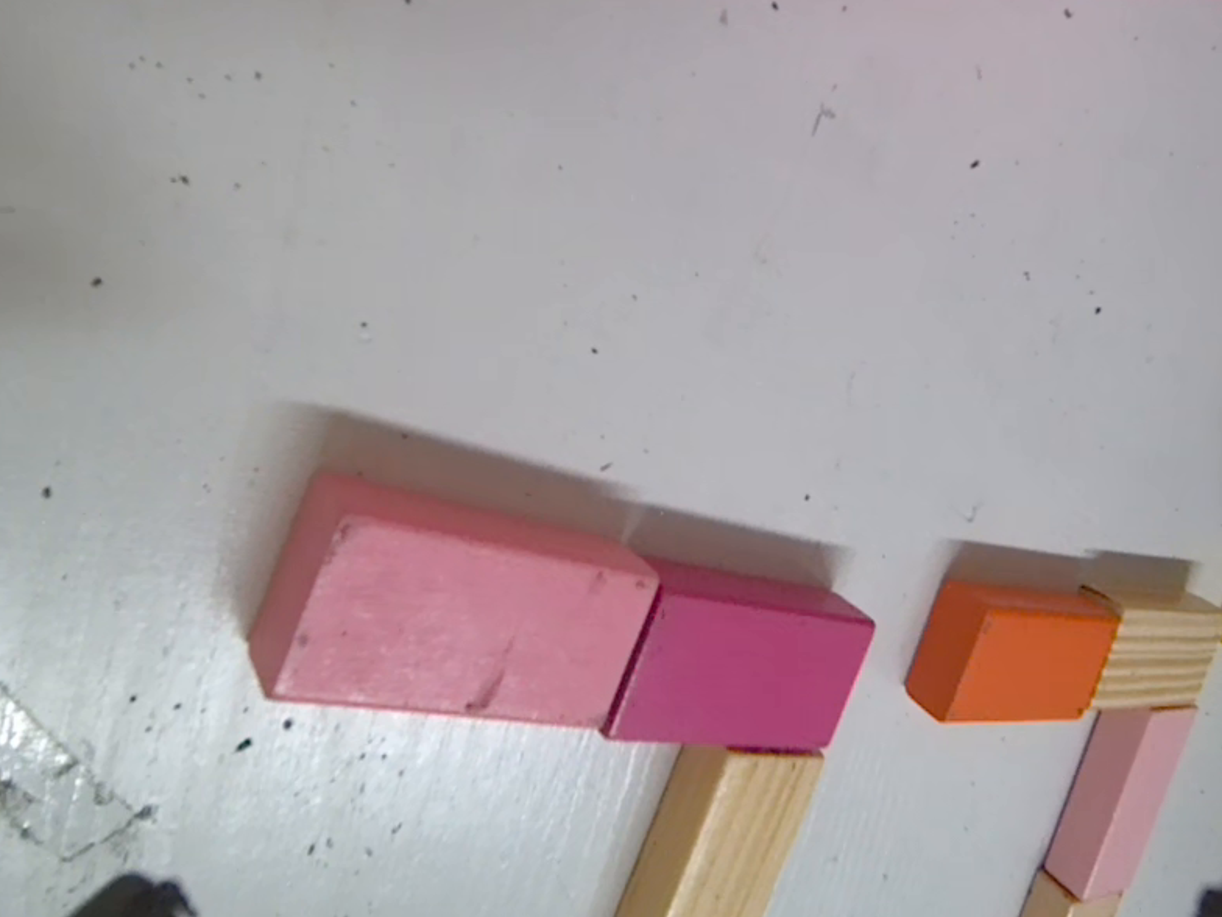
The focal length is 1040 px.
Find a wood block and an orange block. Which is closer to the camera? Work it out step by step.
Wood block: pixel (736, 802), depth ≈ 21.3 cm
Orange block: pixel (1017, 652), depth ≈ 25.5 cm
Compare the depths: 21.3 < 25.5
Closer: wood block
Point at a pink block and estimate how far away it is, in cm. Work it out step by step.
Location: (435, 607)
Endpoints: (273, 578), (626, 664)
Size in pixels = sqrt((626 - 273)^2 + (664 - 578)^2) = 363 px
Real size ≈ 6.1 cm
Distance from the camera = focal length * real size / size in pixels = 1040 * 6.1 / 363 = 17.5 cm
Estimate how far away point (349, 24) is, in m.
0.144
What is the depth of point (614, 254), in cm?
17.7
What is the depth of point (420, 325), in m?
0.161
